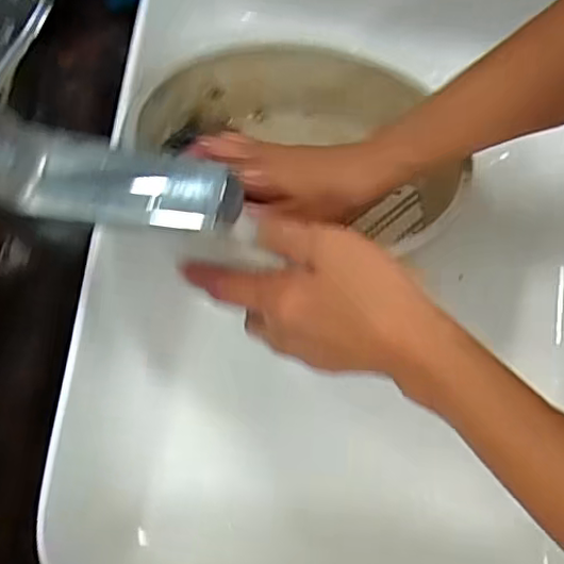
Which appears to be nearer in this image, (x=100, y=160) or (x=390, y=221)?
(x=100, y=160)

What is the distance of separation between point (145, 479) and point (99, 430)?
5.1 cm

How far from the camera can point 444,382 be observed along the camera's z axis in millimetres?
324

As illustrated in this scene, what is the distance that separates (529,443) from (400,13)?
364 mm

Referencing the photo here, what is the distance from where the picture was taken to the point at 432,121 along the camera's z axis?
418 millimetres

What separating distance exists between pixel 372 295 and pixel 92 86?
0.389 meters

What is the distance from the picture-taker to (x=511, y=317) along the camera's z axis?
0.567 metres

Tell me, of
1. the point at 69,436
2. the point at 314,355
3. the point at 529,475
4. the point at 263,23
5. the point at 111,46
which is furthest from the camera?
the point at 111,46

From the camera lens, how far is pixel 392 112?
0.538 metres

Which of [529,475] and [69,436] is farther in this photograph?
[69,436]

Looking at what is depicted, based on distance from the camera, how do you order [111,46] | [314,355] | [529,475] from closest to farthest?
[529,475], [314,355], [111,46]

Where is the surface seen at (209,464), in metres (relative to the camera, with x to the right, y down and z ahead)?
(-0.057, 0.142, 0.501)

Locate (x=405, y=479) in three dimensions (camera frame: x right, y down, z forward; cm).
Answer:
(9.5, 15.3, 50.3)

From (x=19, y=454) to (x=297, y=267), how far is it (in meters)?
0.303

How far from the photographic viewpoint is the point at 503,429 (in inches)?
12.42

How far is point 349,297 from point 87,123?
14.38 inches

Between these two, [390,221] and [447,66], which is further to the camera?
[447,66]

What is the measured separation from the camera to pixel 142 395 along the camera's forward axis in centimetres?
50.0

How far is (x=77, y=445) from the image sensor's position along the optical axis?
0.478 meters

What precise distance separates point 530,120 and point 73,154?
27.4 cm

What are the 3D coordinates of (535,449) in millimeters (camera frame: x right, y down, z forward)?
(121, 80, 312)

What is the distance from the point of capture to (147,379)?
1.648 feet

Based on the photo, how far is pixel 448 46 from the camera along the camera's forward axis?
549 mm
